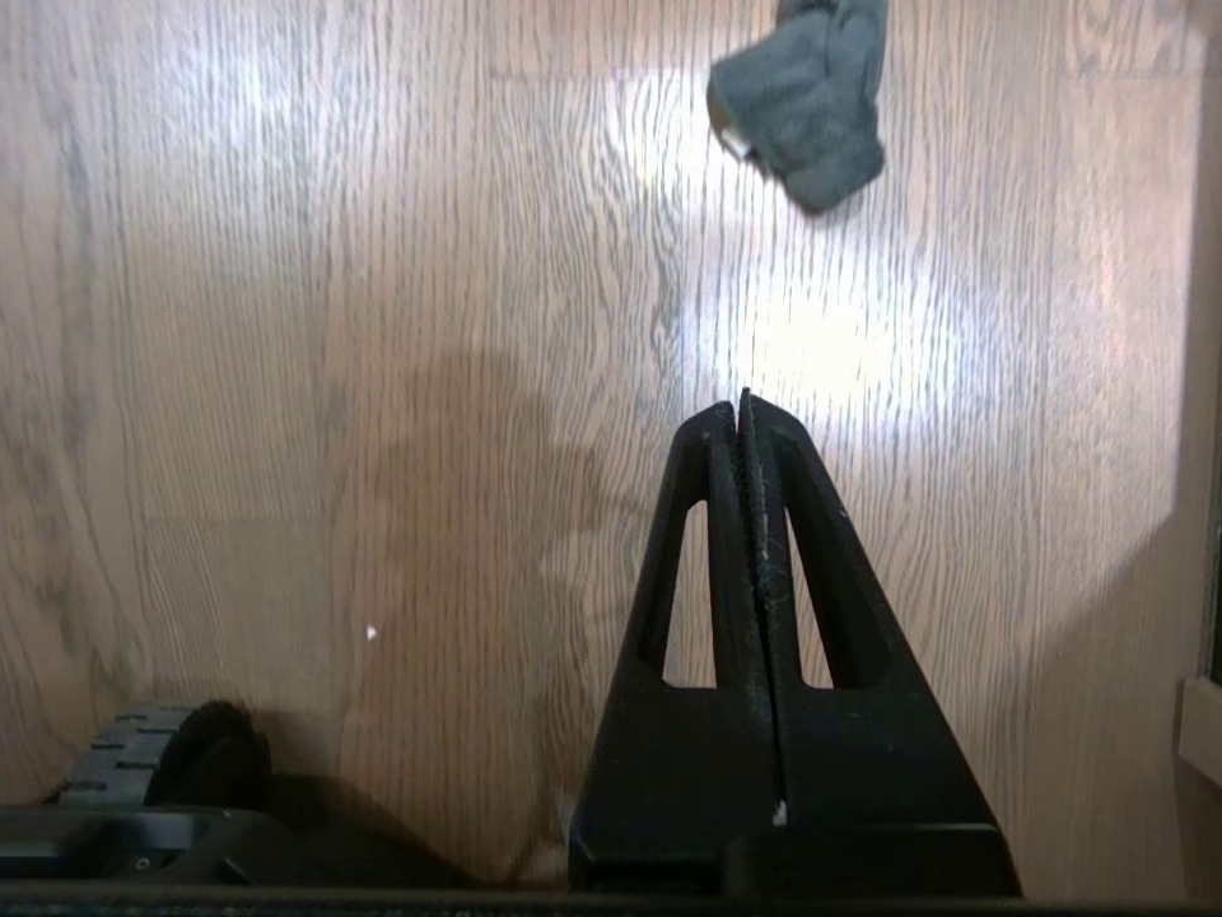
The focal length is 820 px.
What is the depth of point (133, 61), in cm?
54.8
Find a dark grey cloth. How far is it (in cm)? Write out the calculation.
Position in the image: (797, 84)
Edges: (710, 103), (874, 106)
Size in pixels = √((874 − 710)² + (106 − 103)²) = 164 px
Physical size ≈ 10.5 cm
Distance = focal length × physical size ÷ size in pixels = 820 × 10.5 ÷ 164 = 52.5 cm
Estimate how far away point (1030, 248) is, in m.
0.57
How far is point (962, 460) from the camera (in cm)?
57.7
